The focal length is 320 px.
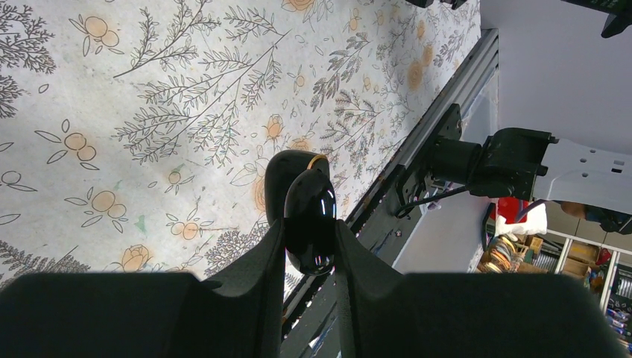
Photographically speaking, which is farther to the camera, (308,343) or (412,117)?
(412,117)

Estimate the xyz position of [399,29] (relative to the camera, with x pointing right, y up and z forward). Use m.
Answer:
(0.094, 0.177, 0.368)

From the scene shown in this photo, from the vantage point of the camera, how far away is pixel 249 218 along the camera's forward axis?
0.881 feet

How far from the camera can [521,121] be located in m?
0.716

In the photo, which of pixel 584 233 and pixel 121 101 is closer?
pixel 121 101

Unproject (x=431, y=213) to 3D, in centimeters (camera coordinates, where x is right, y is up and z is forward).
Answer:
(20.1, -5.5, 56.2)

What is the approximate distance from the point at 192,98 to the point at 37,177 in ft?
0.309

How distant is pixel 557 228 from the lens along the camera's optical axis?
3785 millimetres

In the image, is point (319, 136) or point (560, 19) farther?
point (560, 19)

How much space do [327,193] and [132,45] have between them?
0.472ft

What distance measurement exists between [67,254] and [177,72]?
124mm

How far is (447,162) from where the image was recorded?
46.2 centimetres

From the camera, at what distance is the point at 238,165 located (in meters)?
0.250

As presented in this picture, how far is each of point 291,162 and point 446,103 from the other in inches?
16.75

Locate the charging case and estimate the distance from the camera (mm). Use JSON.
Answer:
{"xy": [305, 201], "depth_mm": 131}

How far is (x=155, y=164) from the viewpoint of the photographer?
203mm

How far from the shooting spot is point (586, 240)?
3600mm

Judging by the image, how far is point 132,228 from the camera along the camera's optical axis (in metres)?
0.201
